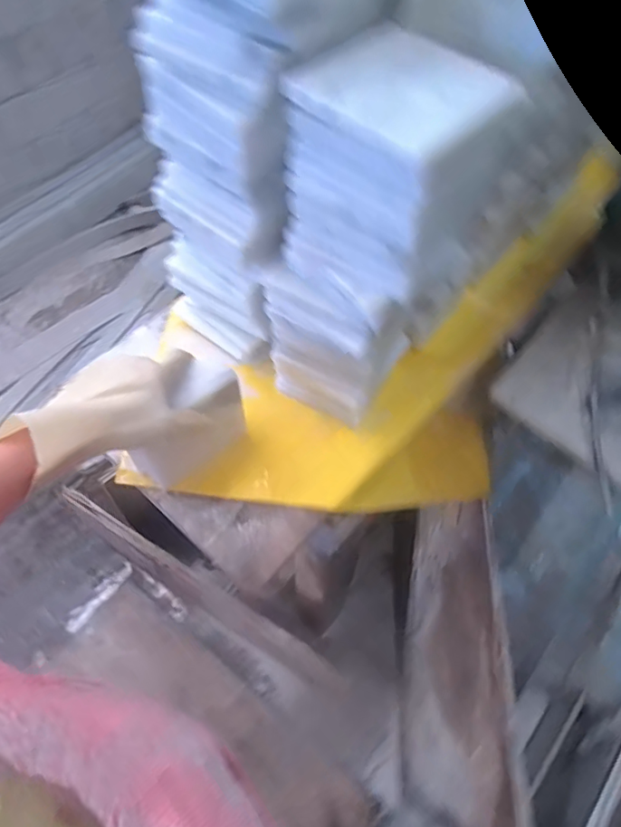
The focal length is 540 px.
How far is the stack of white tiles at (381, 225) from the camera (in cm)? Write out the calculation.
Edge pixels: (433, 41), (285, 394)
Physical size ≈ 31.6 cm
Size in pixels = √((433 − 285)² + (394 − 41)²) = 383 px
Distance from the camera = focal length × physical size / size in pixels = 540 × 31.6 / 383 = 44.6 cm
